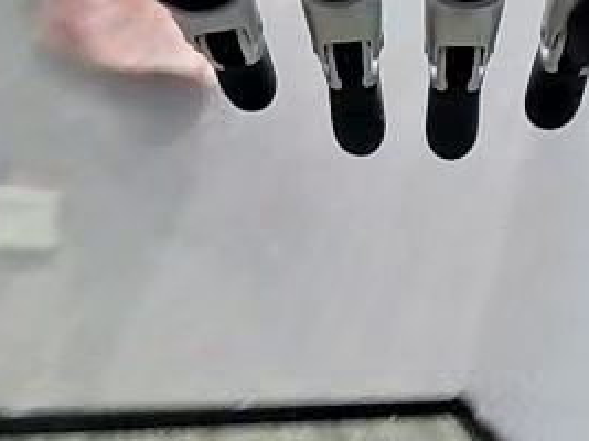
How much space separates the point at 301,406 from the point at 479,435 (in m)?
0.318

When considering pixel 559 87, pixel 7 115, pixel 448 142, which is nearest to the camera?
pixel 559 87

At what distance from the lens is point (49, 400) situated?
1.087m

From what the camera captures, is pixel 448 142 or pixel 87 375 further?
pixel 87 375

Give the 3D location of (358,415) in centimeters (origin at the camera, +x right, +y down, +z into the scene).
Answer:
(11.2, 33.9, 118.9)

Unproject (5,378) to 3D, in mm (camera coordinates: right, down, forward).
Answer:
(-400, 225, 1066)

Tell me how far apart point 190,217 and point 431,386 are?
522 mm

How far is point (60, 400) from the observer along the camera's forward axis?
1089mm

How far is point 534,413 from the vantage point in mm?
1052

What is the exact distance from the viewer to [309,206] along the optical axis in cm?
105.7

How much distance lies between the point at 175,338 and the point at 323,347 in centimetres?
23.0

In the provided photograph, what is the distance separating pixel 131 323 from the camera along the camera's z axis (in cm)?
107.3

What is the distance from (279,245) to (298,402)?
28.5 cm

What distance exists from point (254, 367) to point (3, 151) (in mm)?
471

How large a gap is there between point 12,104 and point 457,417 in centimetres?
86.2

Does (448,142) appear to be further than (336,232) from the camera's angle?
No

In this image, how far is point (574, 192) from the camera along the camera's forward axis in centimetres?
103.9

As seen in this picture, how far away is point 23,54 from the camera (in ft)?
3.077

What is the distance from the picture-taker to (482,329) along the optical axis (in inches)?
46.86

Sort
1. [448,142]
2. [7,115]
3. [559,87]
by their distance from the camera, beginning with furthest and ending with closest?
[7,115], [448,142], [559,87]

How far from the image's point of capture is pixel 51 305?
1.046 meters

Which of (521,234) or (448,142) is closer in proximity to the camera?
(448,142)

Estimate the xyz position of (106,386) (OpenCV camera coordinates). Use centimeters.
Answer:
(-27.3, 25.0, 109.5)
